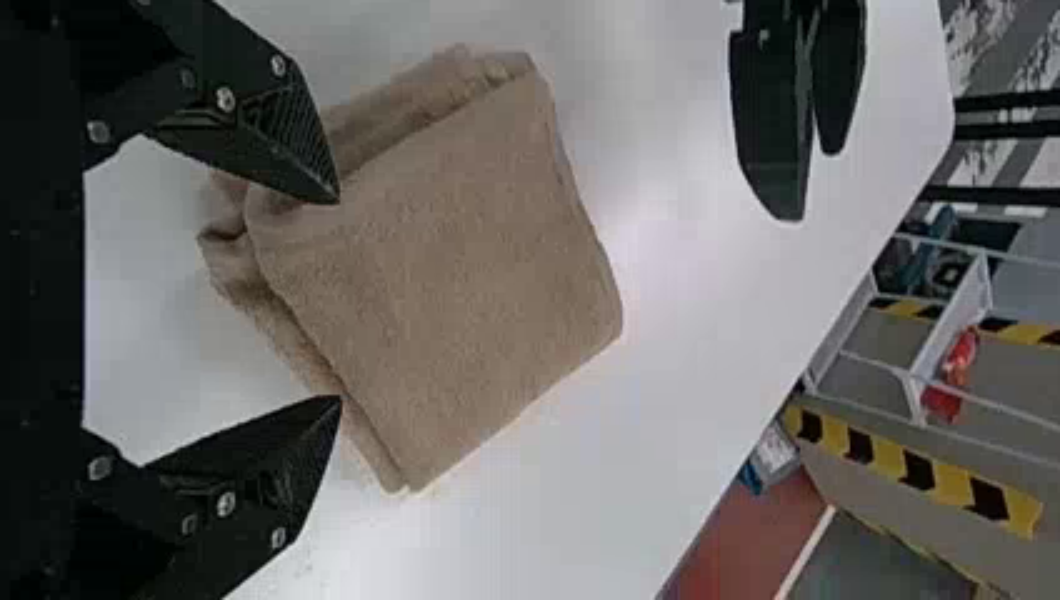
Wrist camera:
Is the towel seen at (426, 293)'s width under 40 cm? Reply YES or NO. YES
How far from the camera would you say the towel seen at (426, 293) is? I'd estimate 0.298 m.
